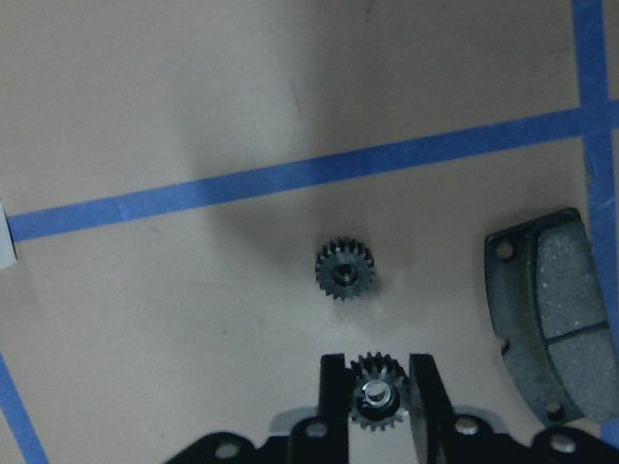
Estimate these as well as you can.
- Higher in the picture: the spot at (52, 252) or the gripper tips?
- The spot at (52, 252).
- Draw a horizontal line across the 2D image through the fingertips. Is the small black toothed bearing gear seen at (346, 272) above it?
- Yes.
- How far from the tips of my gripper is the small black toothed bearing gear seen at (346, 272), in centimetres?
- 4.2 centimetres.
